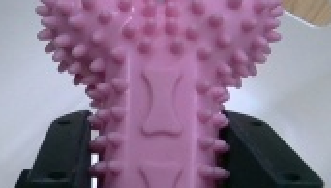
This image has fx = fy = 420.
<question>Which one is more distant from the lens: the surface at (279, 179) or the surface at (43, 130)?</question>
<answer>The surface at (43, 130)</answer>
<question>Would you say the pink spiked bone toy near (156, 113) is behind the surface at (10, 142), depth-wise, from the camera's view?</question>
<answer>No</answer>
<question>What is the Euclidean distance between the pink spiked bone toy near (156, 113) and the surface at (279, 179)?</question>
<answer>2.5 centimeters</answer>
<question>Is it more than 20 centimeters from the camera to the surface at (264, 185)?</question>
<answer>No</answer>
